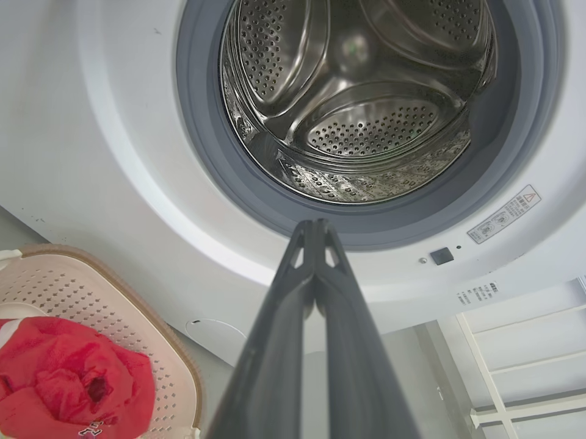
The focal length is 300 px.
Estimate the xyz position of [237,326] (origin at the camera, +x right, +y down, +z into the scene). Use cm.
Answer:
(-9.0, 17.6, 50.6)

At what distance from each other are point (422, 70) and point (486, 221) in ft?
1.310

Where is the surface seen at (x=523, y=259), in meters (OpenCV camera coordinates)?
(0.261, 0.046, 0.316)

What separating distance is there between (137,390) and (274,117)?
22.52 inches

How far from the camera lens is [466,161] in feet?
1.048

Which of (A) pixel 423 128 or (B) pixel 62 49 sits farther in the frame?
(A) pixel 423 128

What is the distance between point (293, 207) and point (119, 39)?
0.820 ft

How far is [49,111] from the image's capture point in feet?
1.044

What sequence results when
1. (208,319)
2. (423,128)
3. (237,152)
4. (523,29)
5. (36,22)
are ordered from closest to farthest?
1. (523,29)
2. (36,22)
3. (237,152)
4. (208,319)
5. (423,128)

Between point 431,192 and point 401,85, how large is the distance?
0.359 meters

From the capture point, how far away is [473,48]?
0.520 meters

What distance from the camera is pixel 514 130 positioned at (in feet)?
0.828

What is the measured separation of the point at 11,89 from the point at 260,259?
0.325 metres

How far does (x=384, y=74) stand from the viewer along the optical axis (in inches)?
23.49

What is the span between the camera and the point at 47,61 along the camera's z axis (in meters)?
0.284

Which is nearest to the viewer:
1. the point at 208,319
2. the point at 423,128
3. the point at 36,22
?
the point at 36,22

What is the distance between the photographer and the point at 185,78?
290mm

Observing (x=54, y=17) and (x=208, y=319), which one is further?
(x=208, y=319)

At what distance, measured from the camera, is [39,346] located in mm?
349

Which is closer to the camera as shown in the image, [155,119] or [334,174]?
[155,119]

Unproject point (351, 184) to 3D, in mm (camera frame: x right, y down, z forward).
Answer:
(137, -83, 700)

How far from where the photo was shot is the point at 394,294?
15.67 inches

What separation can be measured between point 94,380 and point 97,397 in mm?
19
